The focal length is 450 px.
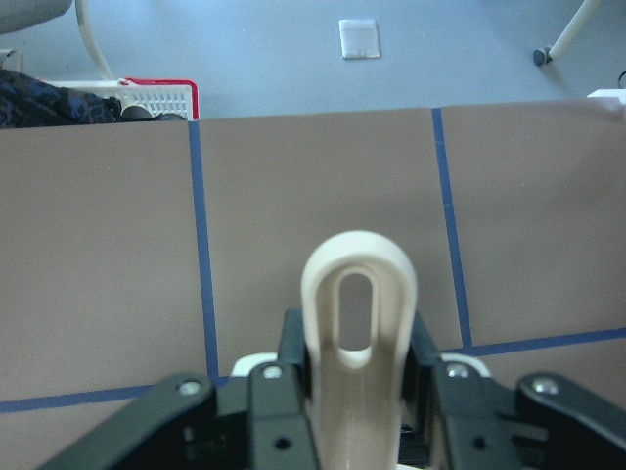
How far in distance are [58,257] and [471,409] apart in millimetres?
397

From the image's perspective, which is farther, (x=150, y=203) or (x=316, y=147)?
(x=316, y=147)

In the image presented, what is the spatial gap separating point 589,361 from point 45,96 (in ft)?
3.257

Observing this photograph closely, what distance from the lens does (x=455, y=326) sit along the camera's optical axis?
0.426 meters

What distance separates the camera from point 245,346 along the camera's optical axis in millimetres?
401

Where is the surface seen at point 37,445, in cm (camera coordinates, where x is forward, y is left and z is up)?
(37.3, 23.2, -17.5)

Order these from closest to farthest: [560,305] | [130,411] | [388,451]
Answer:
[130,411]
[388,451]
[560,305]

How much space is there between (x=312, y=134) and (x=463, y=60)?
3.866 feet

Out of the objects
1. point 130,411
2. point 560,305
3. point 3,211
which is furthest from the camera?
point 560,305

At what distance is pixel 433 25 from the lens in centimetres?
143.0

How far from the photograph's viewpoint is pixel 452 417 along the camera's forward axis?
0.090 m

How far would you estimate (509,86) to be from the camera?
142.4 centimetres

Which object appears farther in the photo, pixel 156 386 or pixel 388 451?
pixel 388 451

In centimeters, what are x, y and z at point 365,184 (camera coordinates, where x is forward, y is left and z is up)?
(43.6, -4.6, 4.7)

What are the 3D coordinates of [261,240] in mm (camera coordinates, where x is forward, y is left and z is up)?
(417, 51, -6)

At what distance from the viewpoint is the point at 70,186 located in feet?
1.319

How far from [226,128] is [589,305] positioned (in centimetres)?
39.2

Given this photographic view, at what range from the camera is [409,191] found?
0.440m

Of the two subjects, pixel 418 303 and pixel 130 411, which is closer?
pixel 130 411

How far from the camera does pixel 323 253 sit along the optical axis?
0.408ft

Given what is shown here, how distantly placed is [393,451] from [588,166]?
430 mm

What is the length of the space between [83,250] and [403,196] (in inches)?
11.65

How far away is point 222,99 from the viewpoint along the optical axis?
4.251ft
